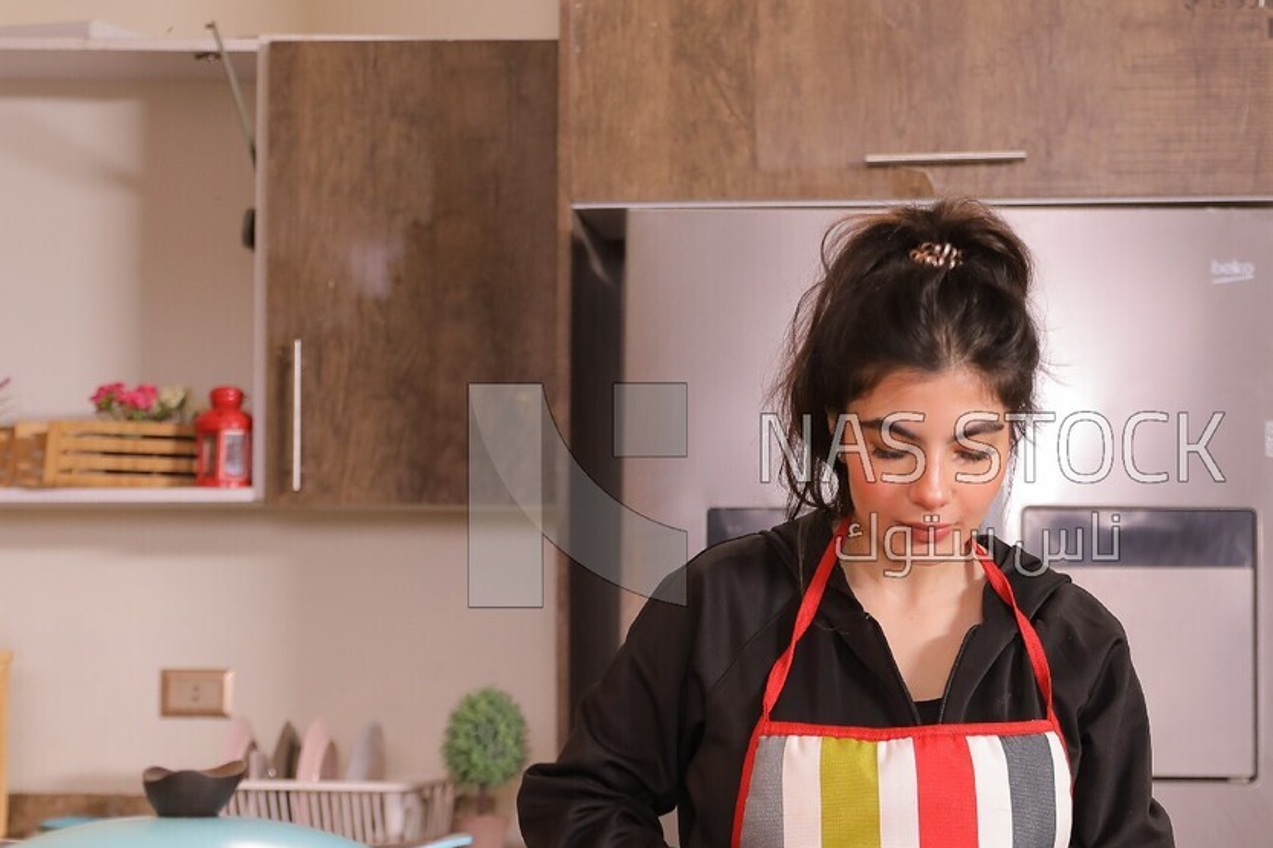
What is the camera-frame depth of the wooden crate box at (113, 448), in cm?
302.0
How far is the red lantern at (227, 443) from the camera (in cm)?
298.8
